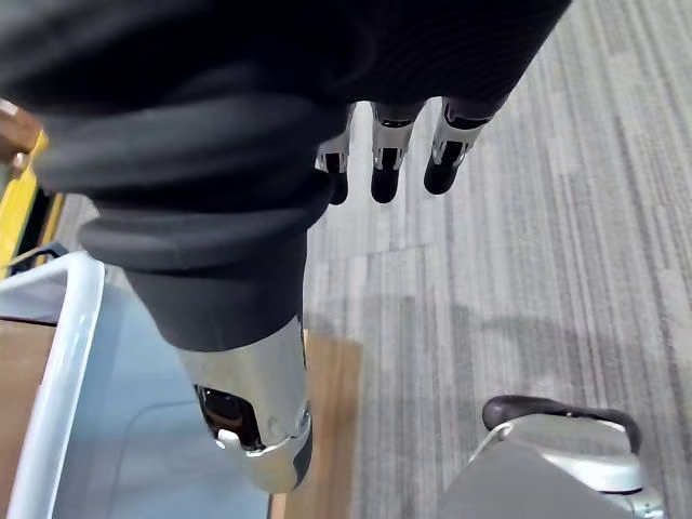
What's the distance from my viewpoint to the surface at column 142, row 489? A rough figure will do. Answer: 30 cm
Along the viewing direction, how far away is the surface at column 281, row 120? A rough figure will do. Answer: 5 cm
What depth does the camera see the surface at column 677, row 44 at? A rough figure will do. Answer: 53 cm
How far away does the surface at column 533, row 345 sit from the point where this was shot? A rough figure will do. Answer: 52 cm
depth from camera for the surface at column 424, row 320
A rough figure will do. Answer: 61 cm
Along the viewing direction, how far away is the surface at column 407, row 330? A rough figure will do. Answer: 62 cm
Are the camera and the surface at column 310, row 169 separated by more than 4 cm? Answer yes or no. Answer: Yes
